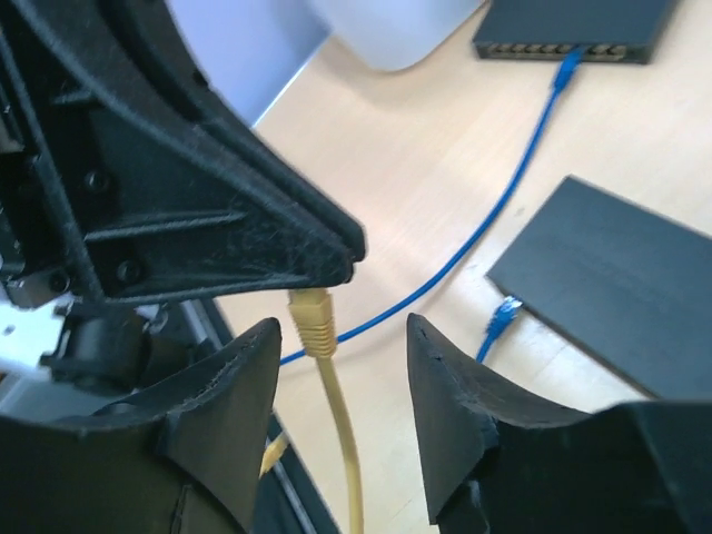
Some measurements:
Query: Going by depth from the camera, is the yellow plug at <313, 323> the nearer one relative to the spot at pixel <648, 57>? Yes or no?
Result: Yes.
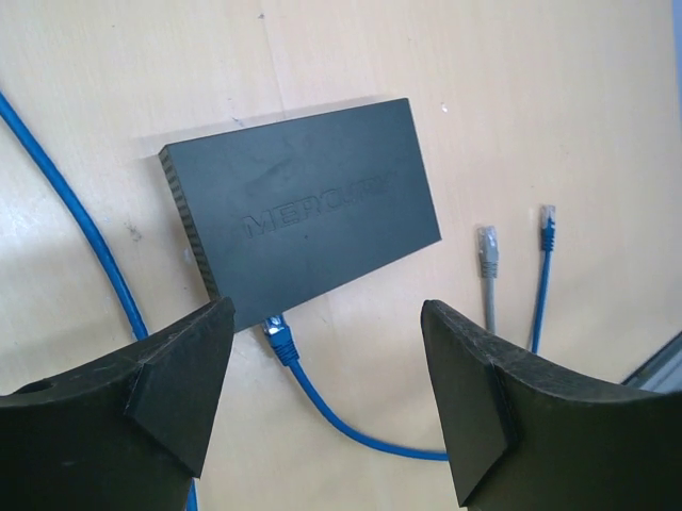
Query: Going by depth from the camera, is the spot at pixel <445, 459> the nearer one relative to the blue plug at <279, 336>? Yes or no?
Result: No.
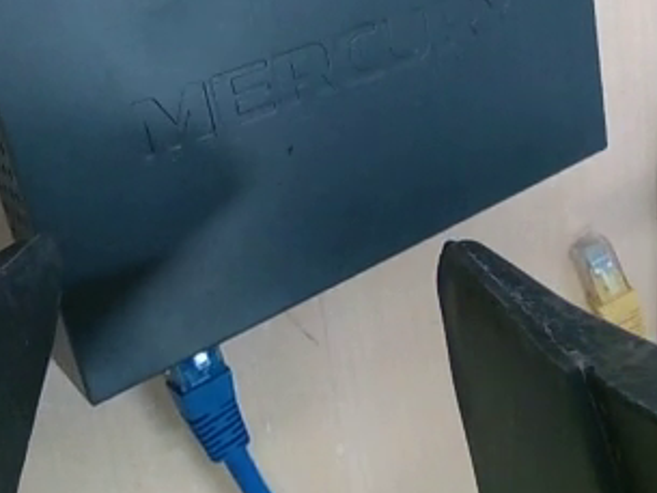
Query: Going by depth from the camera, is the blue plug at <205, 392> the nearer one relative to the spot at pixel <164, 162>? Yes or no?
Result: No.
